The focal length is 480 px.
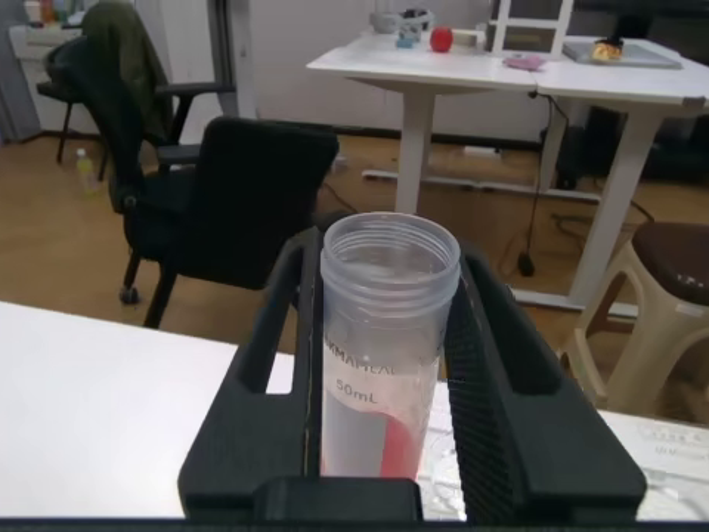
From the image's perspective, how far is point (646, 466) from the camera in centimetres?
26.9

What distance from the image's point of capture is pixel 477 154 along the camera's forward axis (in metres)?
2.855

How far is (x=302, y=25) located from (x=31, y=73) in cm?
160.7

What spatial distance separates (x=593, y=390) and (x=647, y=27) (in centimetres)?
206.6

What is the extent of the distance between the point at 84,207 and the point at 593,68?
2062 millimetres

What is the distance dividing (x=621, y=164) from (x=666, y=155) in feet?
4.825

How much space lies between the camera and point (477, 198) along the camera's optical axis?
2311mm

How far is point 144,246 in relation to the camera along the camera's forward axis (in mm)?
1016

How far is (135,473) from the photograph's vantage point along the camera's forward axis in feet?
0.858

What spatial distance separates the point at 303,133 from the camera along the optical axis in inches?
33.87

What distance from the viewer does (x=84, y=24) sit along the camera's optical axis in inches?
93.75

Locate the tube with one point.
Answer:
(384, 348)

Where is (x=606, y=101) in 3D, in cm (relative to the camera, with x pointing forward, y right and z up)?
(121.4, 63.2, 41.3)

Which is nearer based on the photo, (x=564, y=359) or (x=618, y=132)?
(x=564, y=359)

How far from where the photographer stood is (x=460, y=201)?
7.461ft

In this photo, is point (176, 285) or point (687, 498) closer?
point (687, 498)

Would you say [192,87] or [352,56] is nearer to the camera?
[192,87]

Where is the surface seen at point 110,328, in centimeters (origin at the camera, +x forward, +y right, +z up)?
(36.4, -18.9, -4.8)
